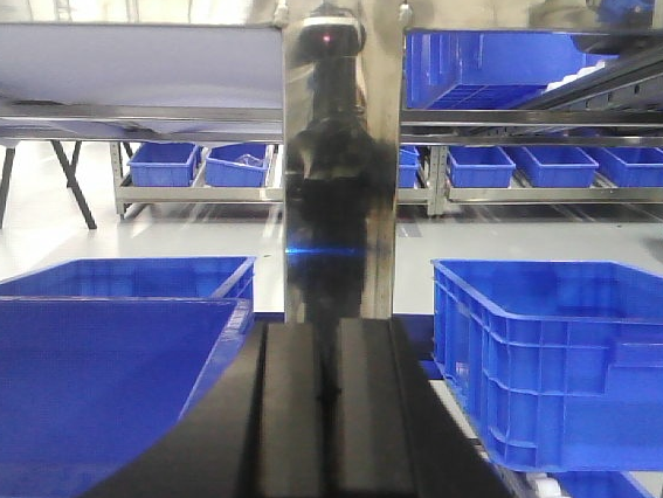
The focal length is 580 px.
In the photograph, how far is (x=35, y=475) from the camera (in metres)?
0.56

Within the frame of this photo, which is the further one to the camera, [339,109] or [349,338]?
[339,109]

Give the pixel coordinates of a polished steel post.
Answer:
(329, 192)

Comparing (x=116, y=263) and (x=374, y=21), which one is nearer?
(x=374, y=21)

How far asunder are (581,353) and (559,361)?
0.02m

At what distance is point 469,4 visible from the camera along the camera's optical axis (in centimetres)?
19.2

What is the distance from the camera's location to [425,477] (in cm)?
7.5

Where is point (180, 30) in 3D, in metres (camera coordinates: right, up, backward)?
(-0.061, 0.089, -0.232)

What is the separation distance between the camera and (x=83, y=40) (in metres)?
0.30

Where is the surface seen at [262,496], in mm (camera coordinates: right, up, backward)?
(-9, -32, -78)

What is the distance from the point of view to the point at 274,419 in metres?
0.09

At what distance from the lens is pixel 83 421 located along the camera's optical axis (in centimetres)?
57.1

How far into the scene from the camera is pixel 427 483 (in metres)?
0.07

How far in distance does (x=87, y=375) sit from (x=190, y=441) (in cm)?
53.1

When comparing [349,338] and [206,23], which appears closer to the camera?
[349,338]

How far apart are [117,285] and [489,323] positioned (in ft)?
1.97

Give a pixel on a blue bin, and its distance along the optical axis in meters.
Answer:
(573, 357), 0.561 meters

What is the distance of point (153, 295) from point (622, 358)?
677mm

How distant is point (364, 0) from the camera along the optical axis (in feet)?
0.63
